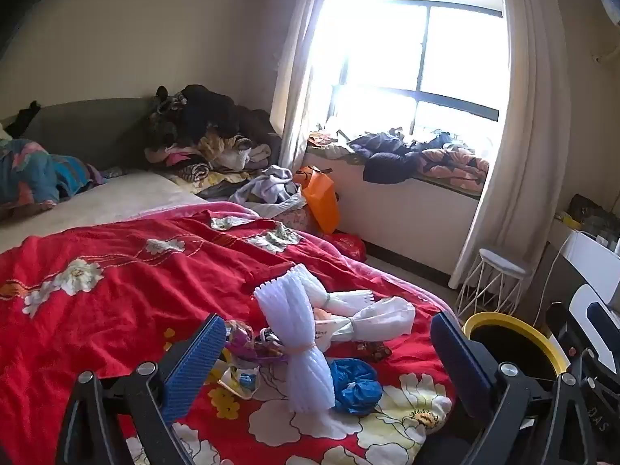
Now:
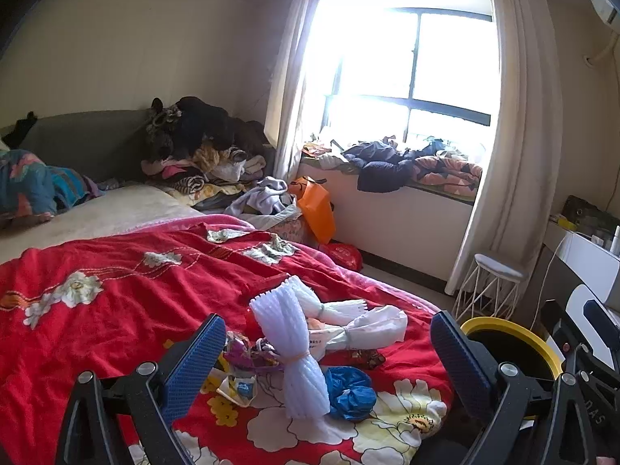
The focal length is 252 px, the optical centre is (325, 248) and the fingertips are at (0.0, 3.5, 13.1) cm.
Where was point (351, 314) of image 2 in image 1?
[358, 305]
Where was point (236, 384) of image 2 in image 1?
[239, 375]
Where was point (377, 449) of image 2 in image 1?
[382, 445]
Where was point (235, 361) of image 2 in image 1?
[237, 352]
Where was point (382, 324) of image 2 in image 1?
[390, 316]
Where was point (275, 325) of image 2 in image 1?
[279, 314]
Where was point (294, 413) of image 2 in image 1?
[297, 407]
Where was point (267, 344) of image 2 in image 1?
[271, 334]
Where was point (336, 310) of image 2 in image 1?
[342, 300]
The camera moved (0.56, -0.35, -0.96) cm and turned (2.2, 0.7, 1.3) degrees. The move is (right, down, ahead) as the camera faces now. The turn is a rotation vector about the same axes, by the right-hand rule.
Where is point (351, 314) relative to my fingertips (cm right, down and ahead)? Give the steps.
In image 1: (358, 305)
Lens distortion: small
With the camera's turn undone = (358, 305) rotated by (-2.2, -0.7, -1.3) degrees = (357, 314)
Disparity in x = 357 - 351 = 6 px, too small to triangulate
Depth by eye ≈ 35.7 cm
Right of the camera ≈ 3.9 cm
Down from the camera ≈ 9.6 cm
Offset = (right, down, depth) - fingertips = (3.9, 9.6, 35.7) - (0.0, 3.5, 13.1) = (3.9, 6.1, 22.6) cm
Would the fingertips close on that exact spot? no
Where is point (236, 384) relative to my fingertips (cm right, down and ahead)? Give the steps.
In image 1: (239, 375)
Lens distortion: too large to triangulate
Depth by eye ≈ 23.0 cm
Right of the camera ≈ -9.5 cm
Down from the camera ≈ 14.6 cm
Offset = (right, down, depth) - fingertips = (-9.5, 14.6, 23.0) - (0.0, 3.5, 13.1) = (-9.5, 11.1, 9.9) cm
Would the fingertips close on that exact spot? no
